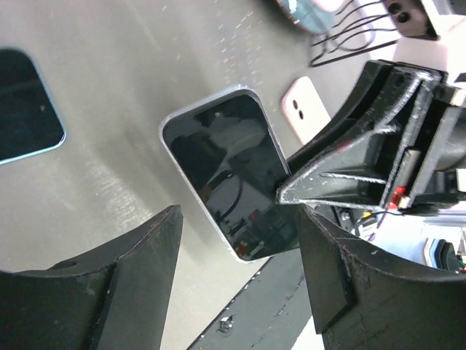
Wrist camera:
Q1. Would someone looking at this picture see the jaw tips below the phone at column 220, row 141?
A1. yes

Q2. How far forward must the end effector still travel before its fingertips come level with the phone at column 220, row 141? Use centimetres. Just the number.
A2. 6.0

